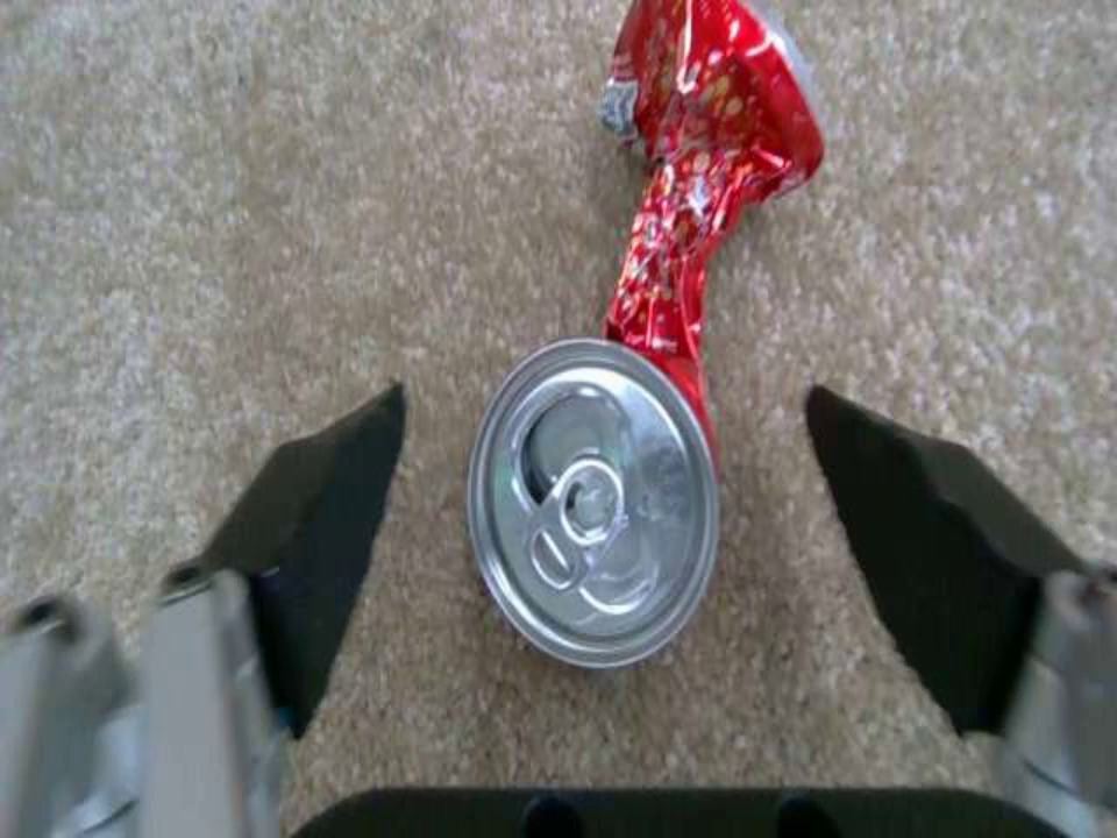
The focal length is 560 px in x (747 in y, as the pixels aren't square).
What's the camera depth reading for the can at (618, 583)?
12.6 centimeters
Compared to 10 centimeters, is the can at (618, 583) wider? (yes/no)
no
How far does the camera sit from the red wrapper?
12.9 centimeters
